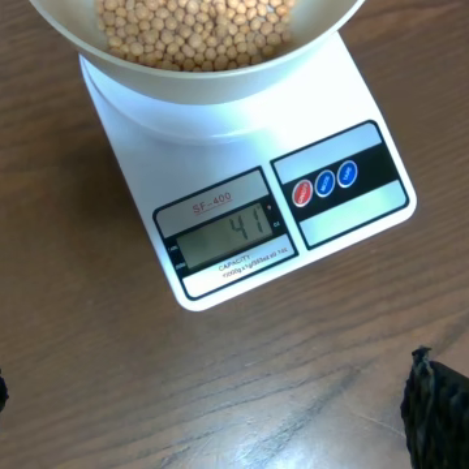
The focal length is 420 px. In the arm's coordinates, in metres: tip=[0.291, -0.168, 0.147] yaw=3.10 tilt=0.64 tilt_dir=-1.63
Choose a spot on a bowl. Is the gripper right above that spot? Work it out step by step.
Bowl: at (172, 82)
Where the gripper would land: (200, 342)
Offset right in the picture ~ -0.012 m
Offset up in the picture ~ 0.107 m
Picture right, in the arm's axes = (cos(yaw), sin(yaw)) = (cos(3.10), sin(3.10)) = (-0.999, 0.042)
Picture up, in the arm's axes = (-sin(yaw), cos(yaw)) = (-0.042, -0.999)
Move = offset right * picture right + offset up * picture up = -0.012 * (-0.999, 0.042) + 0.107 * (-0.042, -0.999) = (0.007, -0.107) m
Target = tip + move = (0.291, -0.168) + (0.007, -0.107) = (0.298, -0.275) m
Length of the move = sqrt(0.007**2 + (-0.107)**2) = 0.107 m
Lined up (within 0.02 m)? 0.107 >= 0.02, so no
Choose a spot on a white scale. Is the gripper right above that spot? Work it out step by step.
White scale: at (269, 177)
Where the gripper would land: (200, 342)
Offset right in the picture ~ 0.038 m
Offset up in the picture ~ 0.094 m
Picture right, in the arm's axes = (cos(yaw), sin(yaw)) = (cos(3.10), sin(3.10)) = (-0.999, 0.042)
Picture up, in the arm's axes = (-sin(yaw), cos(yaw)) = (-0.042, -0.999)
Move = offset right * picture right + offset up * picture up = 0.038 * (-0.999, 0.042) + 0.094 * (-0.042, -0.999) = (-0.042, -0.092) m
Target = tip + move = (0.291, -0.168) + (-0.042, -0.092) = (0.249, -0.260) m
Length of the move = sqrt((-0.042)**2 + (-0.092)**2) = 0.101 m
Lined up (within 0.02 m)? 0.101 >= 0.02, so no
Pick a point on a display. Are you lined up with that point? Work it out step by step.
Display: at (236, 229)
Where the gripper would land: (200, 342)
Offset right in the picture ~ 0.019 m
Offset up in the picture ~ 0.064 m
Picture right, in the arm's axes = (cos(yaw), sin(yaw)) = (cos(3.10), sin(3.10)) = (-0.999, 0.042)
Picture up, in the arm's axes = (-sin(yaw), cos(yaw)) = (-0.042, -0.999)
Move = offset right * picture right + offset up * picture up = 0.019 * (-0.999, 0.042) + 0.064 * (-0.042, -0.999) = (-0.022, -0.063) m
Target = tip + move = (0.291, -0.168) + (-0.022, -0.063) = (0.269, -0.231) m
Length of the move = sqrt((-0.022)**2 + (-0.063)**2) = 0.067 m
Lined up (within 0.02 m)? 0.067 >= 0.02, so no
